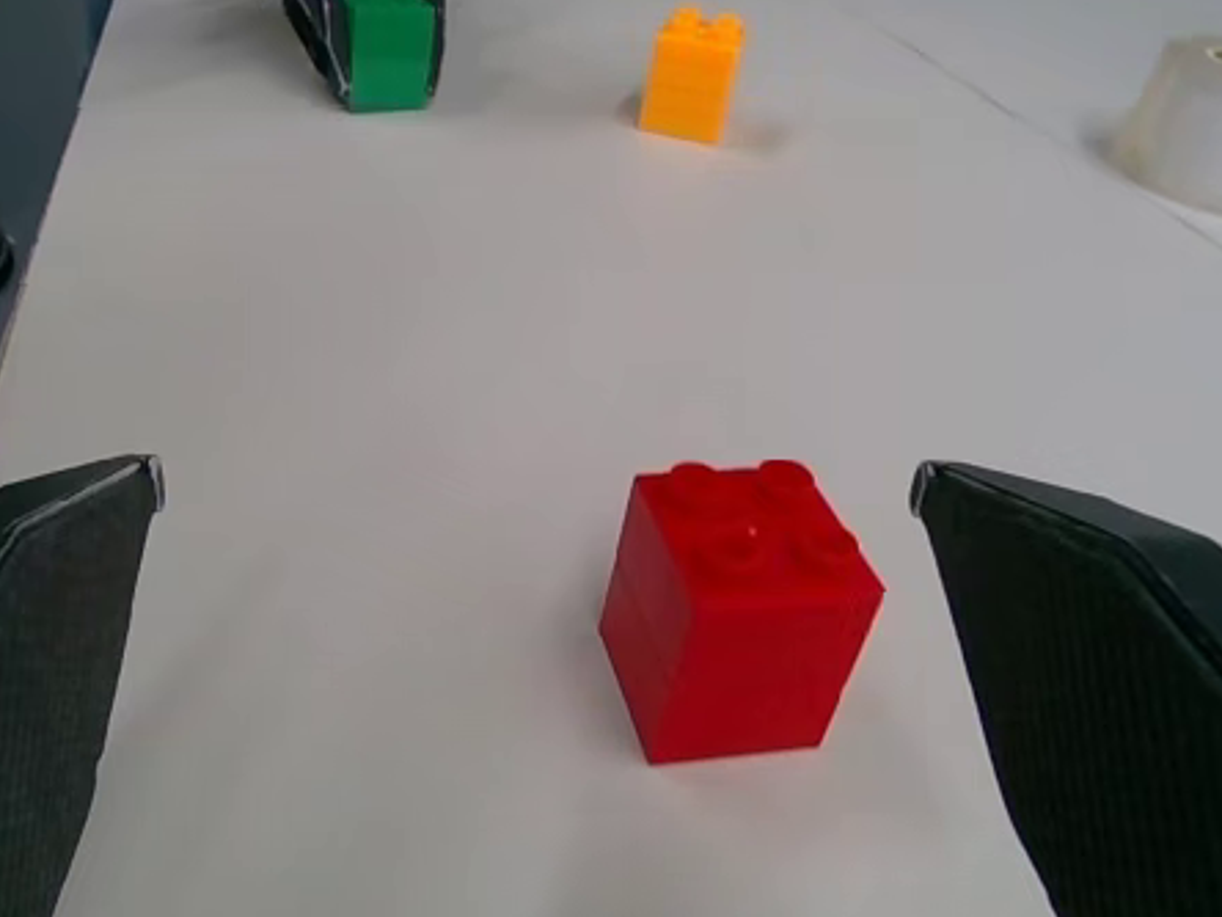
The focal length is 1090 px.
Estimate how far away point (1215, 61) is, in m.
0.40
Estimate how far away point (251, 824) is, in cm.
16.5
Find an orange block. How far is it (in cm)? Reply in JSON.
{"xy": [686, 106], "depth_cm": 40.4}
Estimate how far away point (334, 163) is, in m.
0.37
